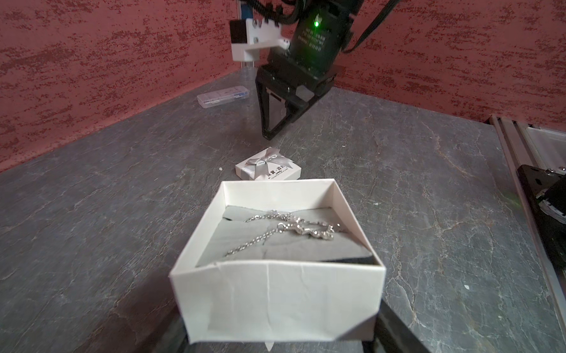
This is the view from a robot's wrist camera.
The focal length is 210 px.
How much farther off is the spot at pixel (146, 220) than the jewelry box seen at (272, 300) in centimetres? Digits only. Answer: 20.4
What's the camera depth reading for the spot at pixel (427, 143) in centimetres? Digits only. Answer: 43.9
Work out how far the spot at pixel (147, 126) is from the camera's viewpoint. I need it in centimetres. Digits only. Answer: 43.9
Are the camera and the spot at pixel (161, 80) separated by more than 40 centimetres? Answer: Yes.
